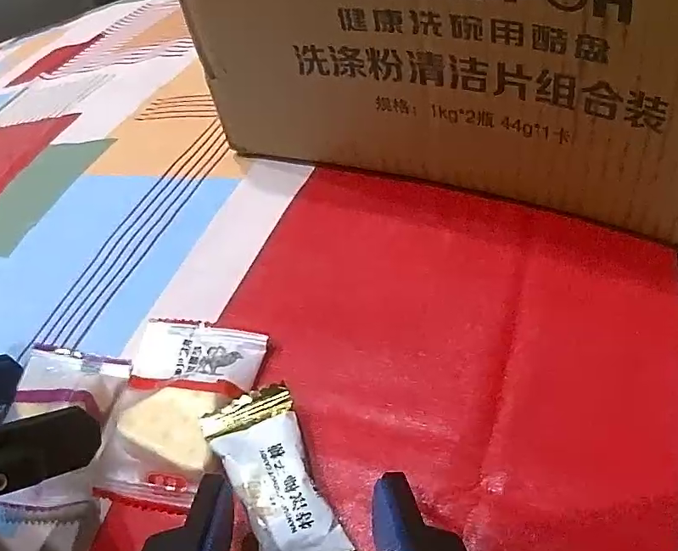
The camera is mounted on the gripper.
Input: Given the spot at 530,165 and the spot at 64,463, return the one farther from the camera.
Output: spot at 530,165
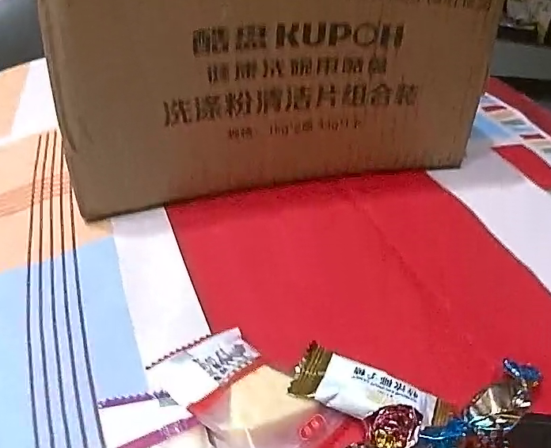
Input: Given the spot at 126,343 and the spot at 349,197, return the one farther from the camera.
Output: spot at 349,197
